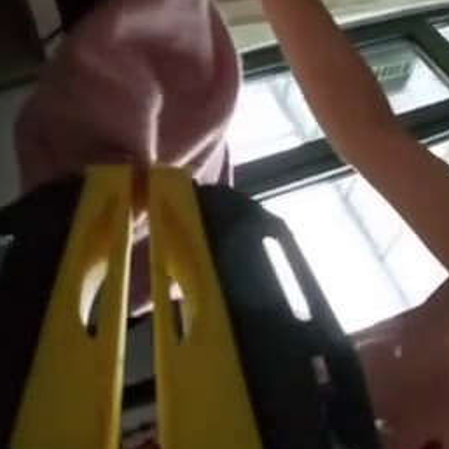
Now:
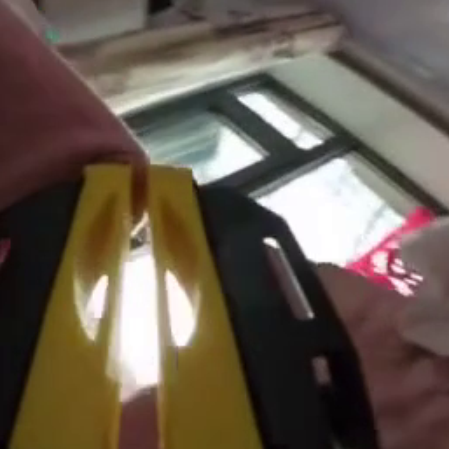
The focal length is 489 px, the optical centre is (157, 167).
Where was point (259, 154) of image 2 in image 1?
out of view
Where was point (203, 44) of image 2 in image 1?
out of view
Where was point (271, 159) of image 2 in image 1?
out of view
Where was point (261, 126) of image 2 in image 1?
out of view
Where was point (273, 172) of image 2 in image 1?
out of view
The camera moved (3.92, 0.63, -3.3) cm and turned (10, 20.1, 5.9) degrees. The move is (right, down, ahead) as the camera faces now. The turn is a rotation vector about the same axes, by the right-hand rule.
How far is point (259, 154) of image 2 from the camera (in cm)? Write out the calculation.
In image 1: out of view, so can't triangulate
Estimated depth ≈ 214.0 cm
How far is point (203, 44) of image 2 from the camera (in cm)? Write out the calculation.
In image 1: out of view, so can't triangulate
Estimated depth ≈ 181.0 cm
